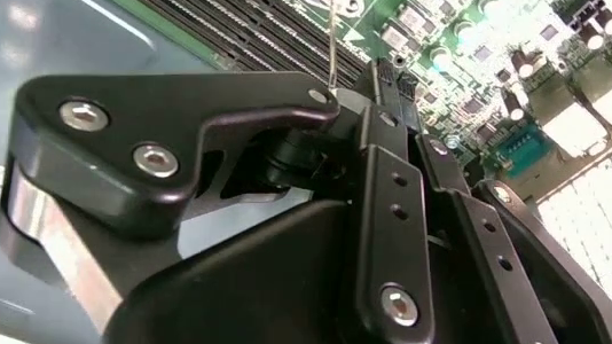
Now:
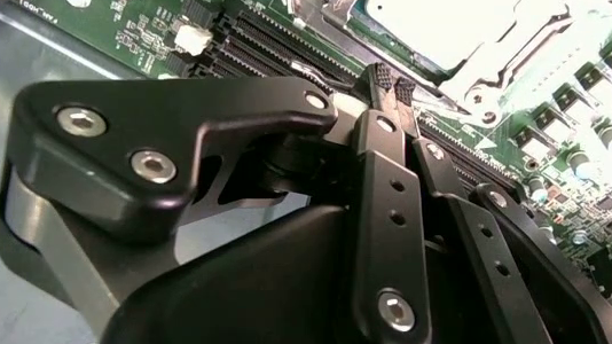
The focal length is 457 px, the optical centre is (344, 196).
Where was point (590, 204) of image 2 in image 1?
[458, 106]
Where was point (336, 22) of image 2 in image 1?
out of view
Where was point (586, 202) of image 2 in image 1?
[454, 104]
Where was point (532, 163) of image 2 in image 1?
[399, 58]
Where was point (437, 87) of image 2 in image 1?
out of view
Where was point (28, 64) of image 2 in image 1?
out of view
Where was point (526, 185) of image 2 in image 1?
hidden
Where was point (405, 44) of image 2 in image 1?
out of view
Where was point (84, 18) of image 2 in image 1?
out of view
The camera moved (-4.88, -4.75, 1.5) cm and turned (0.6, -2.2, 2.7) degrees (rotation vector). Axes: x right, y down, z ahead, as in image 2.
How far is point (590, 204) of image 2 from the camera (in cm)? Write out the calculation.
Same point in image 1: (458, 106)
Lens distortion: small
Corrected for the turn = (458, 106) rotated by (-0.6, 2.2, -2.7) degrees = (472, 104)
Disparity in x = 472 - 590 = -118 px
Pixels from centre = 472 - 344 = 128 px
Depth = (focal length * move right - pixels from centre * move ahead) / disparity = (457 * (-4.88) - 128 * 1.5) / (-118) = (-2230.16 - 192) / (-118) = -2422.16 / (-118) = 20.5 cm
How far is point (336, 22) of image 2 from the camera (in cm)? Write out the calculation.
Same point in image 1: out of view, so can't triangulate
Estimated depth ~ 15.0 cm
